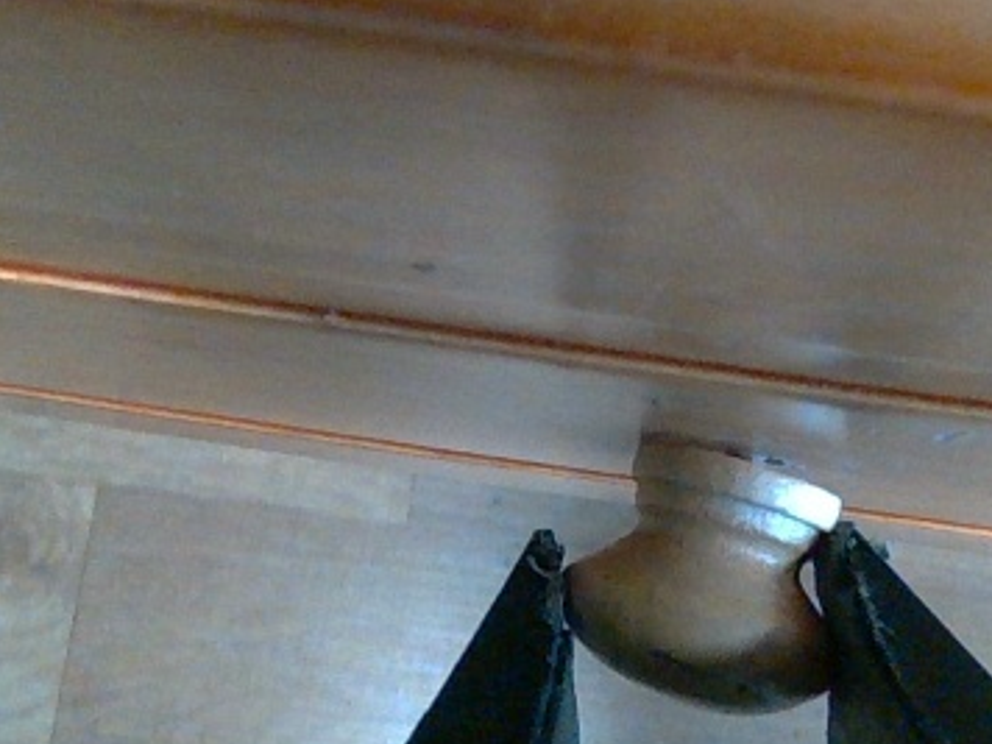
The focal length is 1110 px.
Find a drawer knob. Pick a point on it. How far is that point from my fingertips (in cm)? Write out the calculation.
Where the fingertips would meet: at (663, 569), depth ≈ 10.0 cm
Drawer knob: at (703, 586), depth ≈ 8.7 cm
Ahead = object depth - fingertip depth = 8.7 - 10.0 = -1.3 cm
Right of the fingertips ≈ 0.2 cm
Down from the fingertips ≈ -0.2 cm
Total distance = √(ahead² + right² + down²) = √((-1.3)² + 0.2² + (-0.2)²) = 1.3 cm
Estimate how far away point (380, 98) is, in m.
0.057
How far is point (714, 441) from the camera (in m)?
0.097
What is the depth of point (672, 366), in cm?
8.2
